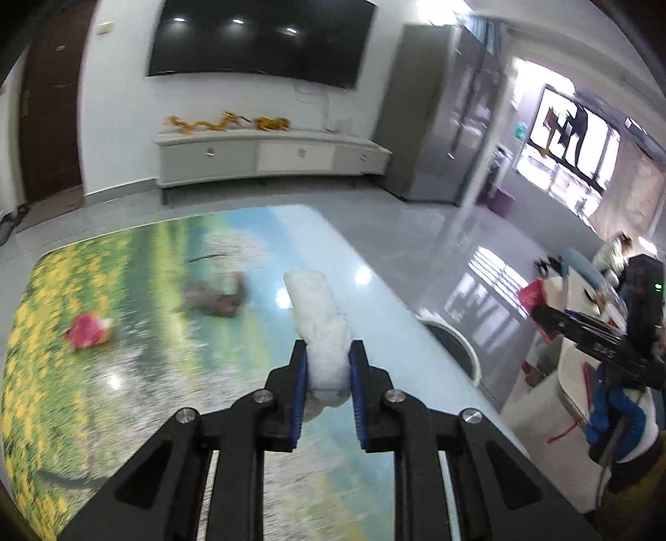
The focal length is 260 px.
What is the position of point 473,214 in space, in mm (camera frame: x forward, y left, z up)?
(2554, -1666, 763)

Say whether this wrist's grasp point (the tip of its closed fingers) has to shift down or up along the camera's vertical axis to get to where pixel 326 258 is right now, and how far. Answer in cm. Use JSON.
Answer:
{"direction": "up", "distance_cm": 6.8}

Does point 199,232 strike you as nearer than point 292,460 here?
No

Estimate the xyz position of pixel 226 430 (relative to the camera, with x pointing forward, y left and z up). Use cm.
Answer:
(6.1, 3.0, -4.4)

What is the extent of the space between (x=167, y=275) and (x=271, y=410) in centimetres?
29.6

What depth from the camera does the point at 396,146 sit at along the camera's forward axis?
1.97 m

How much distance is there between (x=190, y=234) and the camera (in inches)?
14.30

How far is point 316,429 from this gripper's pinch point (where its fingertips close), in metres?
0.12

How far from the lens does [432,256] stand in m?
1.48

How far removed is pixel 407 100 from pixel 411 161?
572 mm

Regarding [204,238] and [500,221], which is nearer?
[204,238]

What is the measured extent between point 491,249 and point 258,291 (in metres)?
2.19

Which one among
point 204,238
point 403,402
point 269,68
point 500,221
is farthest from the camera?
point 500,221

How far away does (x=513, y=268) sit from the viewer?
1727 millimetres

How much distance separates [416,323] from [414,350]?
0.152 feet

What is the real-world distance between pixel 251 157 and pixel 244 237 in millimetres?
1316

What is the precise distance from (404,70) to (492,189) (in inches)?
87.20

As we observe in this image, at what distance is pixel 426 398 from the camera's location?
0.24 m

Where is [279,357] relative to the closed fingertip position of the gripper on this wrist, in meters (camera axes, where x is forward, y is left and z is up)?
(0.116, 0.051, -0.043)

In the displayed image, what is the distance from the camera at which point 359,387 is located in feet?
0.28

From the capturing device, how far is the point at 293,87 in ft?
4.80

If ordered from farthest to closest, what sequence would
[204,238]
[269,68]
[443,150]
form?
1. [443,150]
2. [269,68]
3. [204,238]

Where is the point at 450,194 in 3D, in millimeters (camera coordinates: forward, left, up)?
(2391, -1275, 911)

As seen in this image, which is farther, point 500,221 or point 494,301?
point 500,221

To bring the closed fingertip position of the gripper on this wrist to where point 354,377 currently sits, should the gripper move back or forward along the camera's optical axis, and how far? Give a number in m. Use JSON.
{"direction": "back", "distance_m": 0.034}

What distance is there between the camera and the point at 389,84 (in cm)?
178.1

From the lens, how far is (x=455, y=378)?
0.873 feet
